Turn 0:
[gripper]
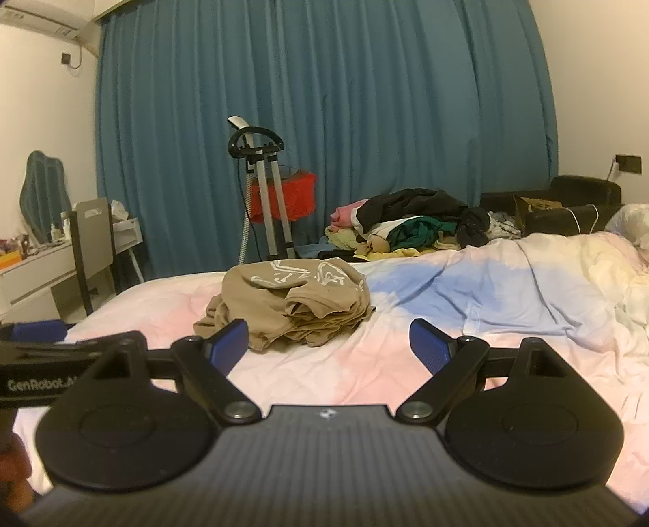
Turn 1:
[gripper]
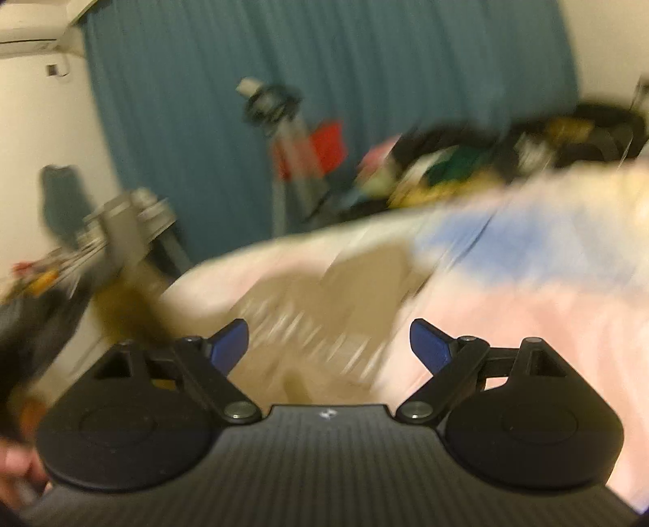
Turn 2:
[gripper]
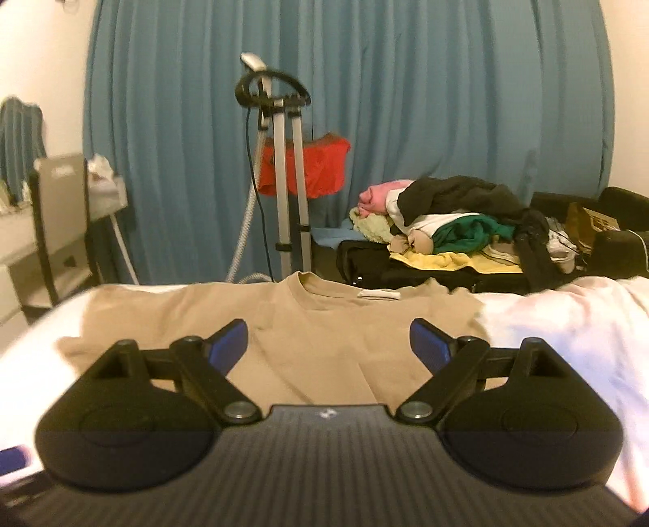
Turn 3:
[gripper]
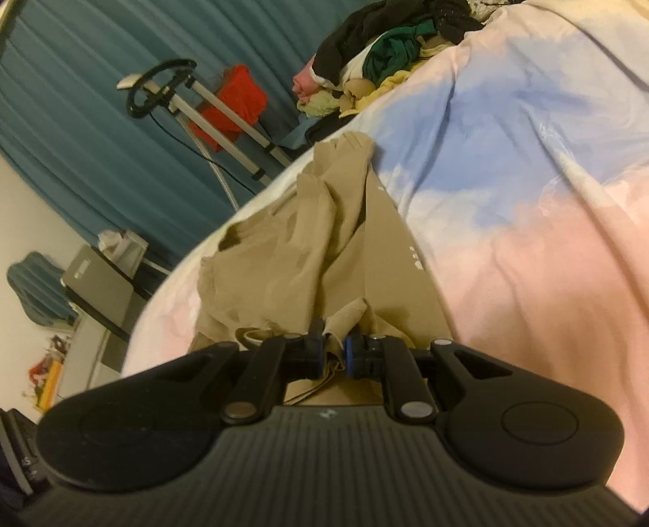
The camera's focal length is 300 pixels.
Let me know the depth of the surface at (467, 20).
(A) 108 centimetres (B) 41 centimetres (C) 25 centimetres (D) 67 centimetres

D

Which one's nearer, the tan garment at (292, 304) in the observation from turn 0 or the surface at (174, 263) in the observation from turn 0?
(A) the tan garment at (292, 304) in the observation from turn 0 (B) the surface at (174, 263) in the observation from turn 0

A

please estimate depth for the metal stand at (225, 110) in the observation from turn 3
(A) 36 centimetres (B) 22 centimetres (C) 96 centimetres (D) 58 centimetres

C

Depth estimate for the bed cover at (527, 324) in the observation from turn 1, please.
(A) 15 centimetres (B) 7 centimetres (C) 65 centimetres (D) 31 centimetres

D

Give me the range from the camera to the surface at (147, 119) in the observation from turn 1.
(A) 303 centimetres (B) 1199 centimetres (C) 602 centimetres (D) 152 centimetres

D

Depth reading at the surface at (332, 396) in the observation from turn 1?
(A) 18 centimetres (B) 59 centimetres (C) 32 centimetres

C

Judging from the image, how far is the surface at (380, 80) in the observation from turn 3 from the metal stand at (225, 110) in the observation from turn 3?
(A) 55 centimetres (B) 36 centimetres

A

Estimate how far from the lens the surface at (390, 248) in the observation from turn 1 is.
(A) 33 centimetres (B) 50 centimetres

B

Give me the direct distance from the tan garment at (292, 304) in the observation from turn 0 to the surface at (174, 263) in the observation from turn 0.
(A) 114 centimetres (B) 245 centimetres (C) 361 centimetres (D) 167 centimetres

D

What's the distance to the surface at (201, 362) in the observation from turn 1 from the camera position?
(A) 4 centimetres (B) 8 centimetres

B

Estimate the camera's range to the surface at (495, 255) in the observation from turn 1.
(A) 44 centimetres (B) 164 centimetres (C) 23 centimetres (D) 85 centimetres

A

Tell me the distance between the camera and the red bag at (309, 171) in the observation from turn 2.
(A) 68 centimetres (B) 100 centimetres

B

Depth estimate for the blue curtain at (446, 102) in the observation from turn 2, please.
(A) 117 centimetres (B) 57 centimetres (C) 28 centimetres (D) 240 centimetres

A

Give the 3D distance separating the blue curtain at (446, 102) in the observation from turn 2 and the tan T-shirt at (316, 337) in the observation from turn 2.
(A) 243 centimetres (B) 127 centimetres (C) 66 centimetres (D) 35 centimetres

B

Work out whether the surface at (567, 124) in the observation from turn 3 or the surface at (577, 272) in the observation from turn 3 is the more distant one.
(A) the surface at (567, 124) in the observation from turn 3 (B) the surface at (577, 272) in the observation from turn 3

A

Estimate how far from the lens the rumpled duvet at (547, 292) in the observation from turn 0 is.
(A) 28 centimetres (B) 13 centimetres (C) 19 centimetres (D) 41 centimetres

D

